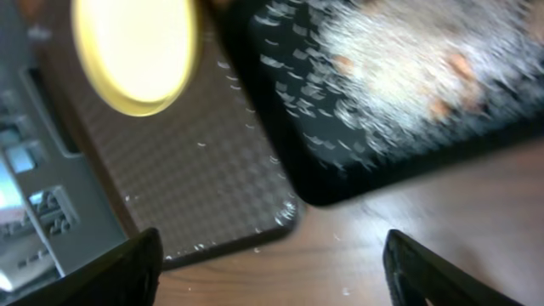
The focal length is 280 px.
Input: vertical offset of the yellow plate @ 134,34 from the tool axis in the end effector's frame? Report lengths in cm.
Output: Up 6.3 centimetres.
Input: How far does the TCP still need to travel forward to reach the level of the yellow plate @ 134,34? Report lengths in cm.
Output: 27.2 centimetres.
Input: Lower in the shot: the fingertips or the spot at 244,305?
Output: The spot at 244,305.
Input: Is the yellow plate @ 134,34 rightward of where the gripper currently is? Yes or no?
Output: No.
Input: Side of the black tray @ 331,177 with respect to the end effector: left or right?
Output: Right.
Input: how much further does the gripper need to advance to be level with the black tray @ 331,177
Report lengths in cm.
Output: 15.0 centimetres.
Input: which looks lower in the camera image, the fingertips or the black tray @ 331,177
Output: The fingertips.
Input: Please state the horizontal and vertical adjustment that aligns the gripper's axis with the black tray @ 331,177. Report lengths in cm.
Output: Right 5.6 centimetres and down 5.5 centimetres.
